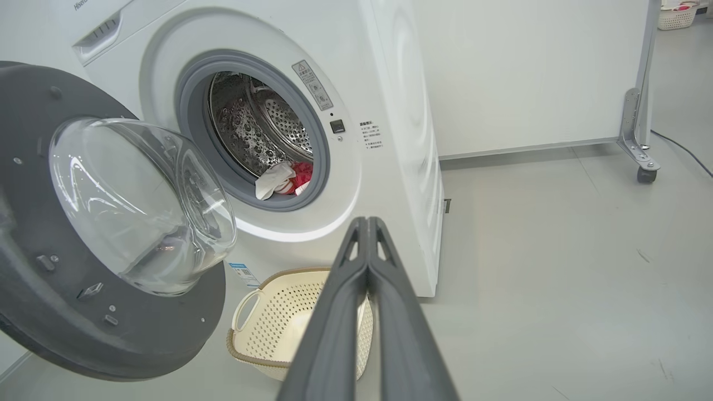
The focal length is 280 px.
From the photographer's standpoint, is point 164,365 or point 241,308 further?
point 241,308

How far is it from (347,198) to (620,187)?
797 mm

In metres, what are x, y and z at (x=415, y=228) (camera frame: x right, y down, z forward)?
(0.106, 0.054, 0.494)

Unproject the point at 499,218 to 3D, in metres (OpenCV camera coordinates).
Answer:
(0.413, 0.058, 0.788)

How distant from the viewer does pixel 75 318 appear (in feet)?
0.738

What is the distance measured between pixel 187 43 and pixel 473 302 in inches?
28.04

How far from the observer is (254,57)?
397 millimetres

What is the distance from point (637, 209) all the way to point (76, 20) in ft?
4.103

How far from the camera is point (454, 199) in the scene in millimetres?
917

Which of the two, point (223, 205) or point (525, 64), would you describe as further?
point (525, 64)

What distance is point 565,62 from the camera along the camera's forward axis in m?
0.737

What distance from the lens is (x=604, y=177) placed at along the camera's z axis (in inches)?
31.39

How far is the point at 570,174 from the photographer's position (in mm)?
855

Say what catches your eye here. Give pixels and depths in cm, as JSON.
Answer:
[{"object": "cream basket", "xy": [279, 318], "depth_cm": 65.5}, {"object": "washing machine", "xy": [400, 112], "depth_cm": 42.8}]

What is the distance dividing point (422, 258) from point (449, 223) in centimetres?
33.1

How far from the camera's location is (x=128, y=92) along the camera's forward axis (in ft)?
1.581

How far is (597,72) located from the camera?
72.9cm

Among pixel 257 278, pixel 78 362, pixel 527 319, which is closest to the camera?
pixel 78 362
